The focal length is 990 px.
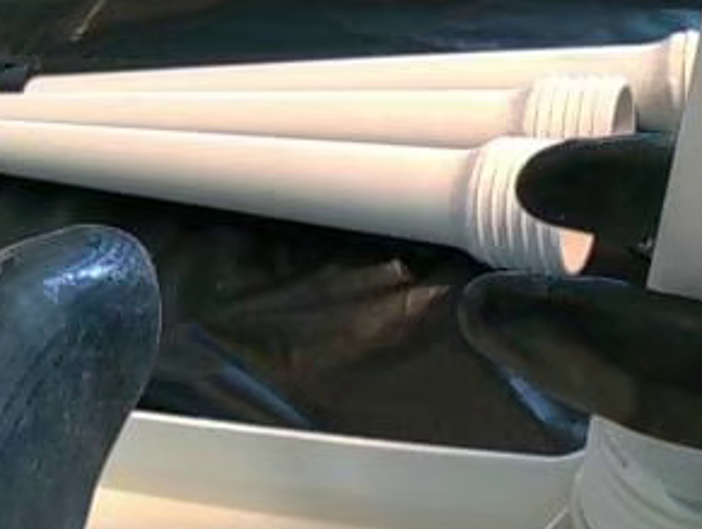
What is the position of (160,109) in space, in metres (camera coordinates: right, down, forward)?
(-0.092, -0.076, 0.476)

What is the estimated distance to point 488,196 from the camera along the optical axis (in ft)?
1.117

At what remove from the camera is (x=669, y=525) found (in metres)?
0.204

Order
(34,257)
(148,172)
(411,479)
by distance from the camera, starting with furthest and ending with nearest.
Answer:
(148,172)
(411,479)
(34,257)

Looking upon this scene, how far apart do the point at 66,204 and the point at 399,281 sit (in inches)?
7.22

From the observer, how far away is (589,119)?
14.53 inches

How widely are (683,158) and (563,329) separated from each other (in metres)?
0.038

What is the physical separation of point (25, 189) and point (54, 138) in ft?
0.098

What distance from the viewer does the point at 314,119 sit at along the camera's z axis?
428 millimetres

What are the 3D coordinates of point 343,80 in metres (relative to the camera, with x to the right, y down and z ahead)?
(-0.002, -0.084, 0.442)

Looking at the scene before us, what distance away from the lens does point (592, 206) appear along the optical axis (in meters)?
0.224

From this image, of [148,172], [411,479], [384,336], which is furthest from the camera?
[148,172]

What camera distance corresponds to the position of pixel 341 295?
14.13 inches

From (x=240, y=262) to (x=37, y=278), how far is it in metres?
0.310

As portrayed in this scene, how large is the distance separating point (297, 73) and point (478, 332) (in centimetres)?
28.6

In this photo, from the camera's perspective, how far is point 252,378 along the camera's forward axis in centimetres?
33.3

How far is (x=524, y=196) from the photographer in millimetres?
246

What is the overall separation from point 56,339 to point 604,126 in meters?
0.318

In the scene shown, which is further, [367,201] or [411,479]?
[367,201]

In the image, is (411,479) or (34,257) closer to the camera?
(34,257)

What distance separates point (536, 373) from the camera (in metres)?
0.191

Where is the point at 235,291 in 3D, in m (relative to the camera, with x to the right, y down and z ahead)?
(-0.043, 0.009, 0.374)
